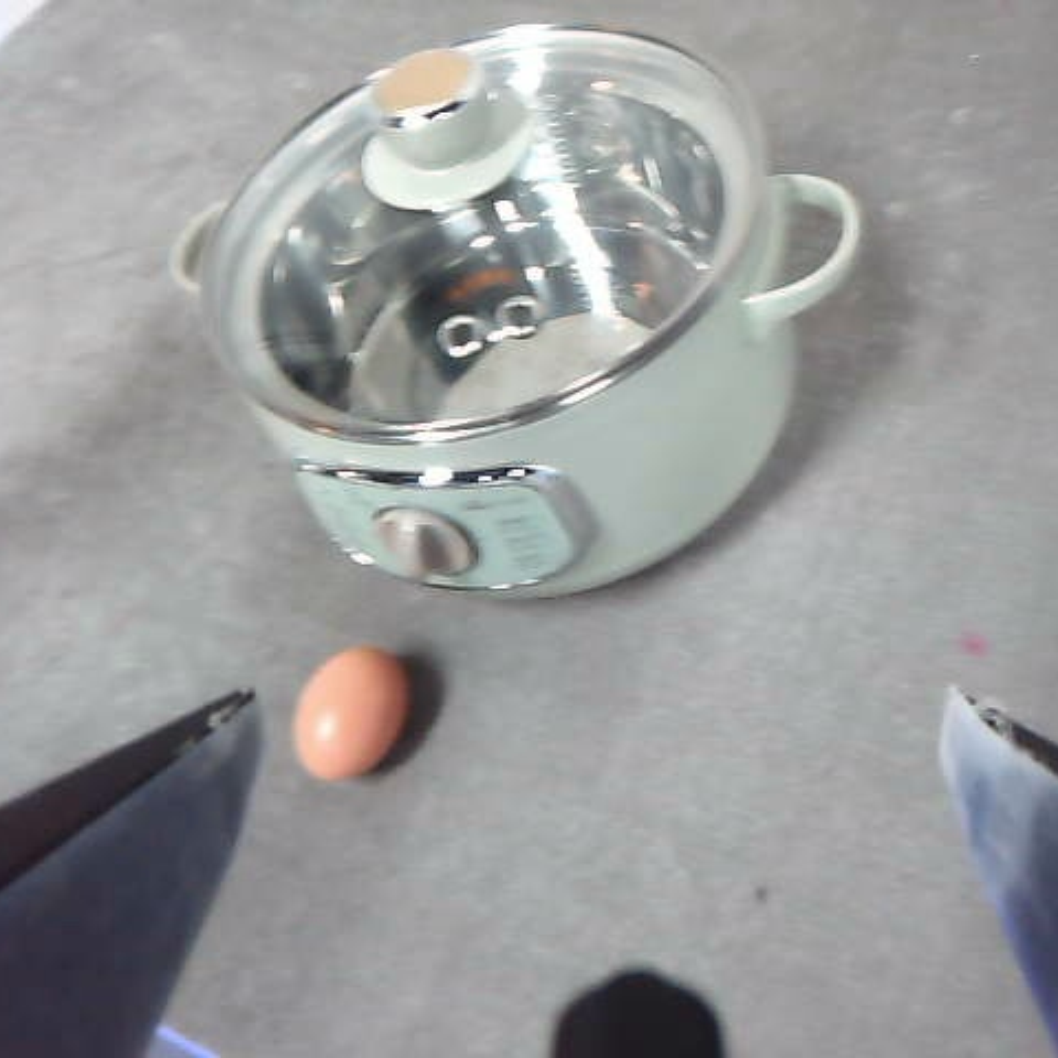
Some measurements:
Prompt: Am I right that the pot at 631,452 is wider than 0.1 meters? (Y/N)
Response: Y.

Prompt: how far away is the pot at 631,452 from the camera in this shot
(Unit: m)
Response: 0.371

